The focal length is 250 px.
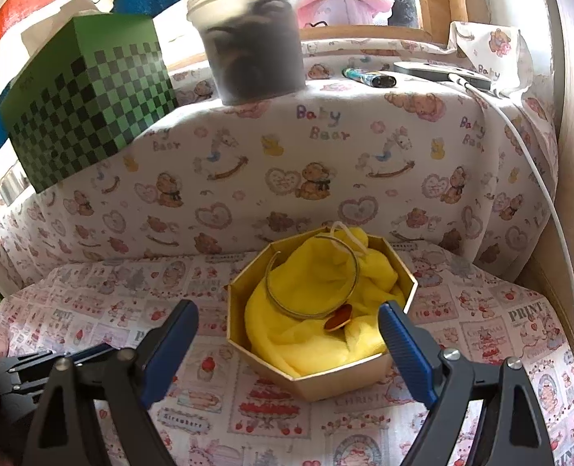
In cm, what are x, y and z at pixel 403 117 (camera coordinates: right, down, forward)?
(8.4, -8.3, 15.2)

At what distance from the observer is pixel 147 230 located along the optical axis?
0.247 meters

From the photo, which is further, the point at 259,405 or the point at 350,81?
the point at 350,81

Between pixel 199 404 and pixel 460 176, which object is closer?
pixel 199 404

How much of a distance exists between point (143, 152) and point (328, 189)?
0.165 metres

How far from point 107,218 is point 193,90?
0.181 m

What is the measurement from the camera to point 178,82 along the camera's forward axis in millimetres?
237

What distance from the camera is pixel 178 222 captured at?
235mm

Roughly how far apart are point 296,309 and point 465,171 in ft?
0.623

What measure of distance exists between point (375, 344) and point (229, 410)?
0.107 m

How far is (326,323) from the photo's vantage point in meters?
0.163

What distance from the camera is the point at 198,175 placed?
0.200 m

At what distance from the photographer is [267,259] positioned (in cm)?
20.1

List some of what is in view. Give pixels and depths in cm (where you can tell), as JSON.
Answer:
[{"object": "green checkered box", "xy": [87, 106]}, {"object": "gold octagonal box", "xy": [335, 383], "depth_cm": 11.5}, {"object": "white cable", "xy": [553, 208]}, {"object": "lighter", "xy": [370, 77], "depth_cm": 16.0}, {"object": "silver bangle", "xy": [311, 281]}]

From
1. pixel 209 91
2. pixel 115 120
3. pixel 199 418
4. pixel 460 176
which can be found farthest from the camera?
pixel 209 91

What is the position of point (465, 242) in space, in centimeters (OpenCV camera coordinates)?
(18.1, 1.0, 20.6)

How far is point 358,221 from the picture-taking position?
0.732 feet

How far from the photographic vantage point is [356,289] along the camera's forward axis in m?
0.170
